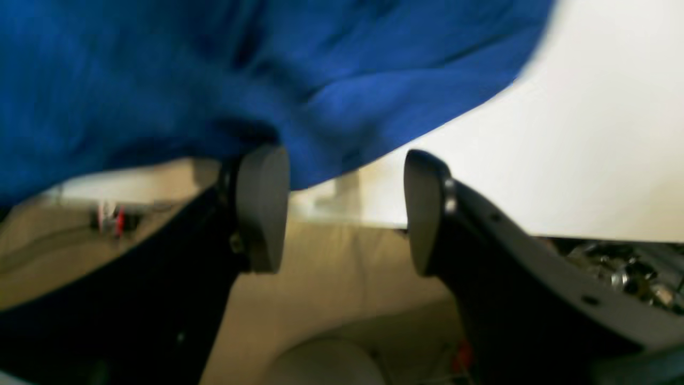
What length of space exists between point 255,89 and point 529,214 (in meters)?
0.238

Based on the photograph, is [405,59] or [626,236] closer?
[405,59]

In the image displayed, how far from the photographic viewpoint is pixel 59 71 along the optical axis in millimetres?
112

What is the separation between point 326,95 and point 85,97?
0.334 feet

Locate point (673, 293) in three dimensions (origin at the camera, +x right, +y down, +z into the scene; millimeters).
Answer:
(481, 146, 417)

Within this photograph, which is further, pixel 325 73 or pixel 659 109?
pixel 659 109

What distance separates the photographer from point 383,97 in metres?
0.157

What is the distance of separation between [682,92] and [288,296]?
3.861ft

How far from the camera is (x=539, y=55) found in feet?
0.578

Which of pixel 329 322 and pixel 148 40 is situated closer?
pixel 148 40

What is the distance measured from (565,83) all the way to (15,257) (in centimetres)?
122.9

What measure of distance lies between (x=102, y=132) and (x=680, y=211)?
22.00 inches

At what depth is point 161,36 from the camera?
11.7cm

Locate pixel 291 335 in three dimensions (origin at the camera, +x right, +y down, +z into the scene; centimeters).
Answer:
(-22.6, 62.4, 128.1)

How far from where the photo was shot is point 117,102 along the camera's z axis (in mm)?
123

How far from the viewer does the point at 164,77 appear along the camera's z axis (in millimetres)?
124

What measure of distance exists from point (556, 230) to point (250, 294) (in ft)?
3.514

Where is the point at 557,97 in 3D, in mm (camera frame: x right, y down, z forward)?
(145, -65, 197)

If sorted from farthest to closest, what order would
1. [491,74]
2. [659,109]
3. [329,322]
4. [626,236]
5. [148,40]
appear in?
1. [329,322]
2. [626,236]
3. [659,109]
4. [491,74]
5. [148,40]

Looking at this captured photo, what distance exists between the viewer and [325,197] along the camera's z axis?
17.6 centimetres

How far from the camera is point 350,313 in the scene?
4.362 ft

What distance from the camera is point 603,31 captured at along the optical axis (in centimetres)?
18.2

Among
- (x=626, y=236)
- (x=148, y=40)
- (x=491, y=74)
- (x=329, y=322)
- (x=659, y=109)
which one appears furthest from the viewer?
(x=329, y=322)
